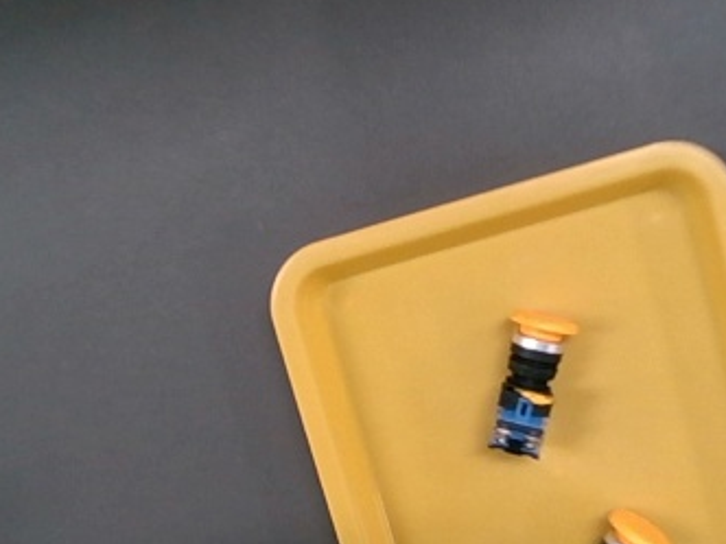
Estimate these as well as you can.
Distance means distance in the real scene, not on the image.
distance from the spot at (692, 523) to the spot at (335, 361) - 232 millimeters.
depth at the spot at (493, 114) - 496 millimeters.
range to the spot at (154, 7) - 532 millimeters.
the spot at (322, 453) to the spot at (604, 438) dist - 166 millimeters.
